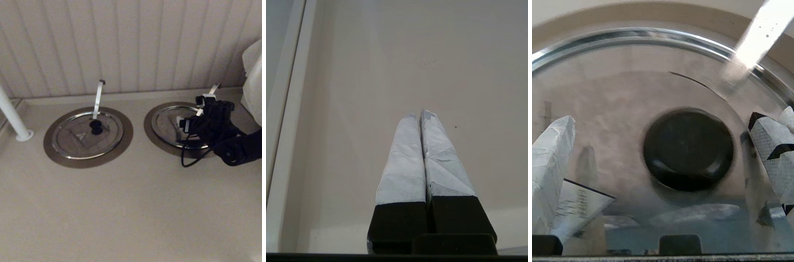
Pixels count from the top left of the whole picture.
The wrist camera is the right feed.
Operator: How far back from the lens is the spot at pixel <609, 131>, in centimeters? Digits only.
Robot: 14.5
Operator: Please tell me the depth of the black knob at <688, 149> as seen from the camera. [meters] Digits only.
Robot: 0.115
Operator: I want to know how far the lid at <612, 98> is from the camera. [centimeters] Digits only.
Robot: 15.8
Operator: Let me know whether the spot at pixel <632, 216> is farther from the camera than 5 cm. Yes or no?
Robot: yes
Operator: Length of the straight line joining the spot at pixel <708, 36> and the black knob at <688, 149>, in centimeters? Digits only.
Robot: 10.0
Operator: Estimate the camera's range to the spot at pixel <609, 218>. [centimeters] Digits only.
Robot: 12.2
